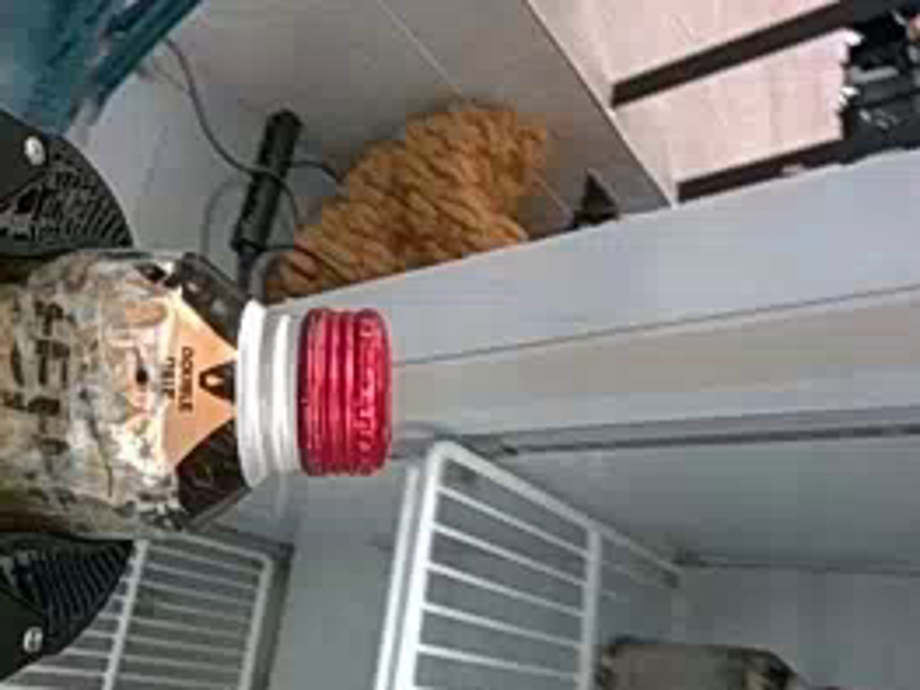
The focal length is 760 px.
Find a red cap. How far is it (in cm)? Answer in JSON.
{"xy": [344, 436], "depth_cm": 13.4}
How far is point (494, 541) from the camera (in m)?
0.375
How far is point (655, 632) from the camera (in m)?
0.533
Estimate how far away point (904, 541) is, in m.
0.399
